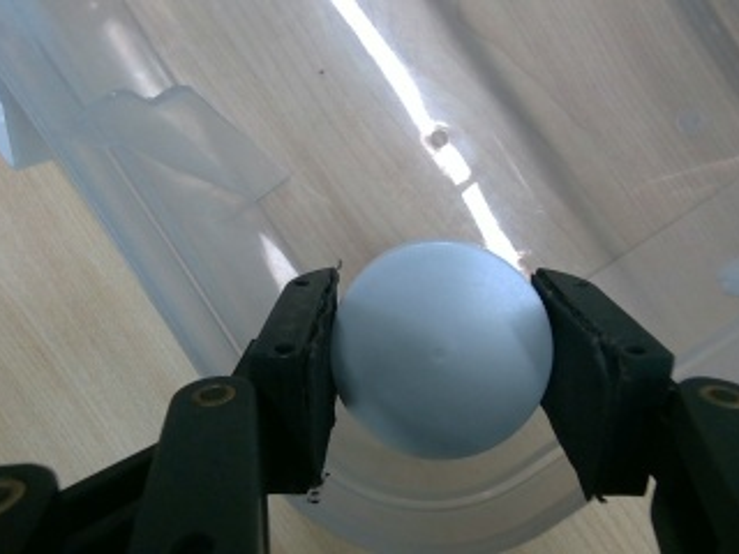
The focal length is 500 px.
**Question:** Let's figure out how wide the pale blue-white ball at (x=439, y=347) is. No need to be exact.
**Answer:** 4 cm

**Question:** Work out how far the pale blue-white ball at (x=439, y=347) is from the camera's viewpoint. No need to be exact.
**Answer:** 8 cm

